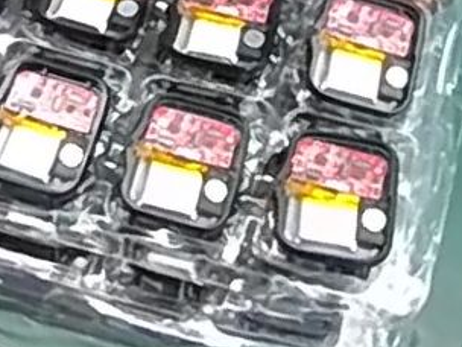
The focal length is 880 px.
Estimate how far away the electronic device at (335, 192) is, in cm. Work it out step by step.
Edge pixels: (345, 138), (345, 268)
Actual size ≈ 4.2 cm
Apparent size = 268 - 138 = 130 px
Distance = focal length * actual size / apparent size = 880 * 4.2 / 130 = 28.4 cm
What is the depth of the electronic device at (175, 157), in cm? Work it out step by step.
Edge pixels: (202, 107), (170, 222)
Actual size ≈ 4.0 cm
Apparent size = sqrt((202 - 170)^2 + (222 - 107)^2) = 119 px
Distance = focal length * actual size / apparent size = 880 * 4.0 / 119 = 29.6 cm
